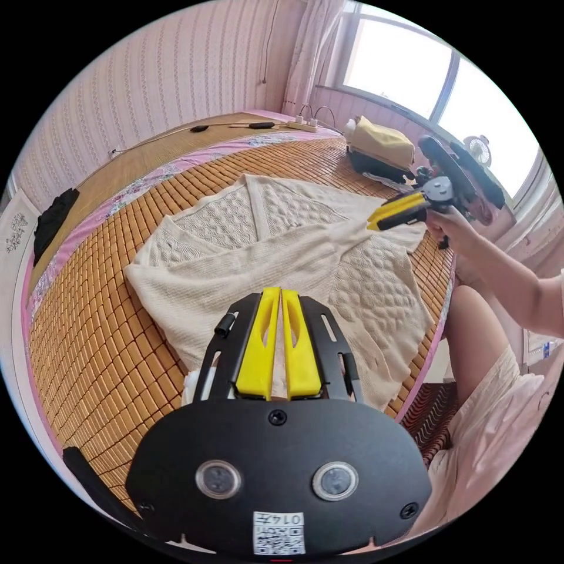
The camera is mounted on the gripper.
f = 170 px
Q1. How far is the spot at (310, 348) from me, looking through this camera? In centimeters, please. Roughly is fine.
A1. roughly 8 centimeters

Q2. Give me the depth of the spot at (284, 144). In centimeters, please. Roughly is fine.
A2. roughly 59 centimeters

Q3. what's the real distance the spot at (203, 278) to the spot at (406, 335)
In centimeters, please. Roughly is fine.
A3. roughly 40 centimeters

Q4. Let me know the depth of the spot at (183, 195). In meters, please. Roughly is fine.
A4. roughly 0.37 meters

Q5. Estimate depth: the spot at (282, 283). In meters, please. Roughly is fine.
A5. roughly 0.29 meters

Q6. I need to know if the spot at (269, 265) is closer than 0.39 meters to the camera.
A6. yes

